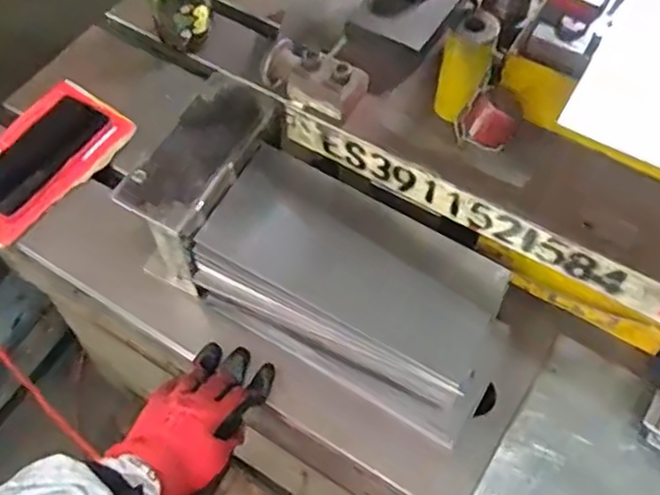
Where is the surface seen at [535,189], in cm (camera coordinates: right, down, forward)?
(17.8, -5.0, 58.3)

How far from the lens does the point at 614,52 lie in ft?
1.769

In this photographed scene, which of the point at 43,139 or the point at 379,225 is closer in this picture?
the point at 379,225

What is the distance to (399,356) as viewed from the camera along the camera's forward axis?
59.4cm

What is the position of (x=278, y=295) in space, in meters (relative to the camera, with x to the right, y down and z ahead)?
(-0.047, 0.043, 0.616)

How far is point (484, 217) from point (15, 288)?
1201mm

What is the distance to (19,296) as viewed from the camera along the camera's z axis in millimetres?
1490

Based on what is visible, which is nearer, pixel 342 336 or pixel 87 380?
pixel 342 336

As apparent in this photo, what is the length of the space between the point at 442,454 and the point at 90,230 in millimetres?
473

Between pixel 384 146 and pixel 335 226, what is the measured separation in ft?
0.277

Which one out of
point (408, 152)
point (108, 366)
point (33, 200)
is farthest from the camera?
point (108, 366)

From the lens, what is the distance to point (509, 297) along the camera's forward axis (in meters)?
0.667

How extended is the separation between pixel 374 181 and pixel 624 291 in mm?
236

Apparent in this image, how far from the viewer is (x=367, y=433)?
617 mm

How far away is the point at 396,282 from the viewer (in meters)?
0.612

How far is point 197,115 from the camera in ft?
2.032

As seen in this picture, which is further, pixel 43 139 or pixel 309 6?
pixel 309 6

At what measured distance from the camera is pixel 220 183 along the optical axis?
1.936ft

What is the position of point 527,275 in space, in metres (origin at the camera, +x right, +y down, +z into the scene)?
(0.186, 0.026, 0.636)

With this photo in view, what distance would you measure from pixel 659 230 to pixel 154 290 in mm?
593

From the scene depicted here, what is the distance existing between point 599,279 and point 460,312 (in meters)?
0.119

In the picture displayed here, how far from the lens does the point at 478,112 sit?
0.582 m

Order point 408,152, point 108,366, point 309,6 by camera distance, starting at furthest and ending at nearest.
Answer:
point 108,366 → point 309,6 → point 408,152
